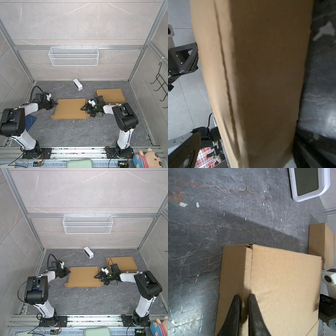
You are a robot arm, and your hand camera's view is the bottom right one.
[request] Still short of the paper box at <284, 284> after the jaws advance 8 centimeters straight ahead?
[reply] No.
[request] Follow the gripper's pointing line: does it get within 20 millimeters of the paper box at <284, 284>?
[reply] No.
